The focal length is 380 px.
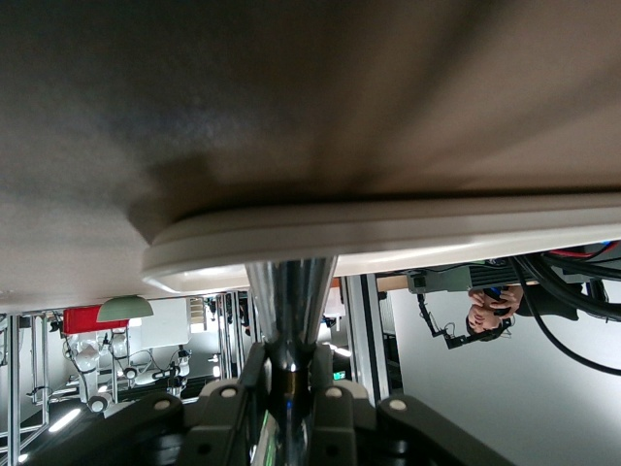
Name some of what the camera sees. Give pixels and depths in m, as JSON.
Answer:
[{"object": "cream tray", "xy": [388, 239], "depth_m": 0.091}]

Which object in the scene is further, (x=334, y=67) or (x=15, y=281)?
(x=15, y=281)

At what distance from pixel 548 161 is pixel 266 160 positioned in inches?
2.69

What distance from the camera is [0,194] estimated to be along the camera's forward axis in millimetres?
71

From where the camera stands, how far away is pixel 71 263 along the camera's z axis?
176 millimetres

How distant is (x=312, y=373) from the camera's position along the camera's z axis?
0.445 feet

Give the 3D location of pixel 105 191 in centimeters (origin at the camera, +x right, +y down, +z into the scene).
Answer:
(-4.3, -0.9, 7.7)

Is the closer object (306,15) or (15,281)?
(306,15)

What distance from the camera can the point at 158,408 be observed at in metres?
0.108

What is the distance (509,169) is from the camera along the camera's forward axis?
0.092m

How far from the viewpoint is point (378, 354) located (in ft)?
1.775

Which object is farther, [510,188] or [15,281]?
[15,281]

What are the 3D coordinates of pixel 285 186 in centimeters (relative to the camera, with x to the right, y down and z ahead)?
(-0.6, -1.1, 8.4)

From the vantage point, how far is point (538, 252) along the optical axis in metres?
0.291

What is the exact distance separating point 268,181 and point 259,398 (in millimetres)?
86

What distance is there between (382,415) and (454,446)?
0.022 m

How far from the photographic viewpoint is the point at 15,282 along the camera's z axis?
0.243 m
